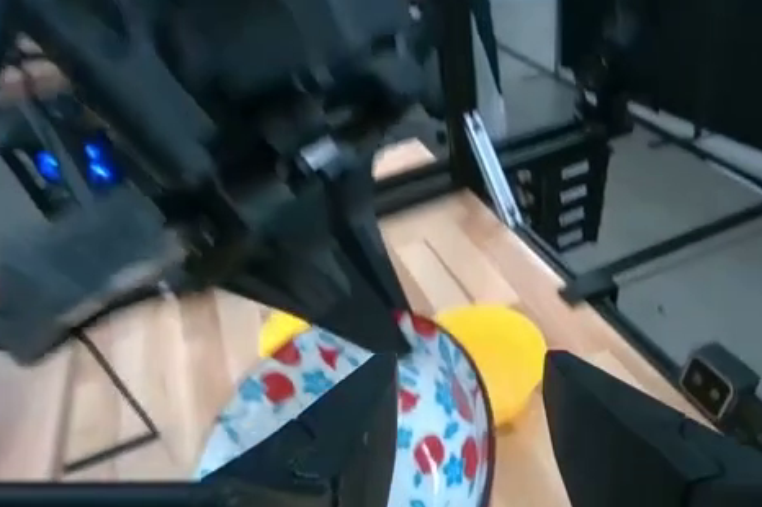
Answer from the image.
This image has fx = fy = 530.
Q: Within 1.1 inches, is the end effector aimed at the floral mini bowl at pixel column 443, row 447?
A: No
Q: Approach-axis distance from fingertips to the floral mini bowl at pixel column 443, row 447, please. Use inches. Tell me briefly.
A: Close to 2.7 inches.
